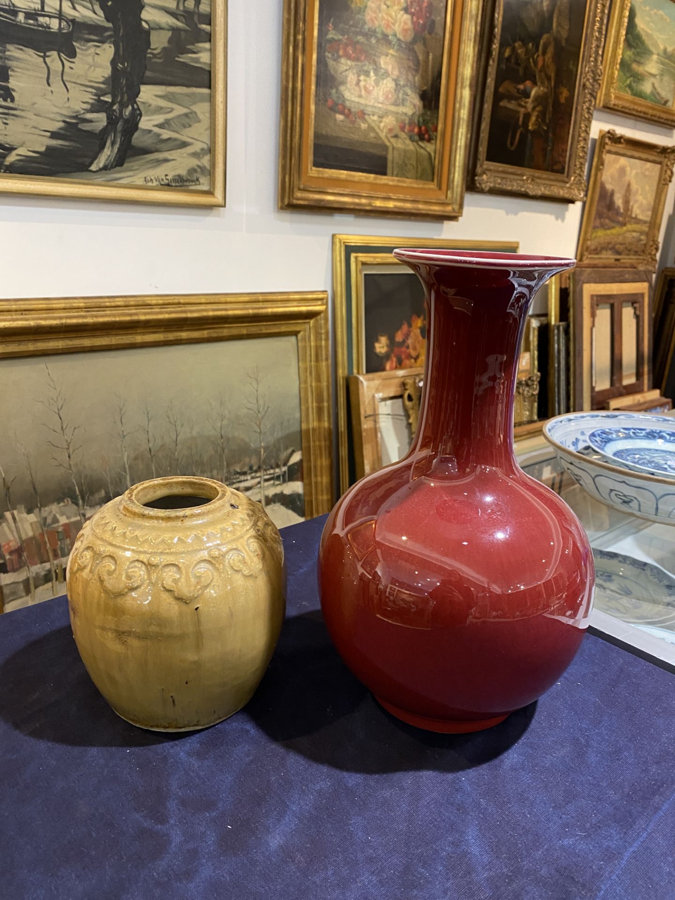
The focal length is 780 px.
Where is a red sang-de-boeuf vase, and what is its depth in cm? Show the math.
Location: (459, 523)
Opposite edges: (445, 728), (481, 253)
Size in pixels = √((481 - 445)² + (728 - 253)²) = 476 px
Actual size ≈ 35.2 cm
Distance from the camera = focal length · actual size / size in pixels = 780 · 35.2 / 476 = 57.7 cm
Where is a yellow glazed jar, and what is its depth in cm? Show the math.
Location: (177, 600)
Opposite edges: (167, 730), (186, 478)
Size in pixels = √((186 - 167)² + (730 - 478)²) = 253 px
Actual size ≈ 18.9 cm
Distance from the camera = focal length · actual size / size in pixels = 780 · 18.9 / 253 = 58.3 cm
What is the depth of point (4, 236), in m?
0.80
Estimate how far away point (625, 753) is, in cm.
62.3
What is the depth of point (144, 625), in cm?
56.5
